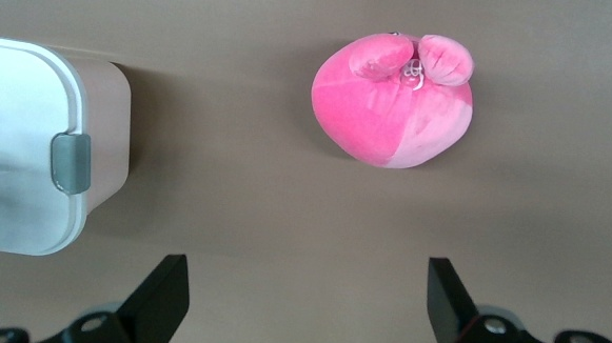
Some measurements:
Sorting detections by x ascending, would the box at 64,106 come before or after an object sitting exactly at the image centre? Before
Would a rightward sideways sweep of the gripper, in the camera's view, be the direction that could clip the hot-pink toy? Yes
Suppose the arm on whichever side of the frame is closer handles the box at 64,106. Is that the right-side arm? No
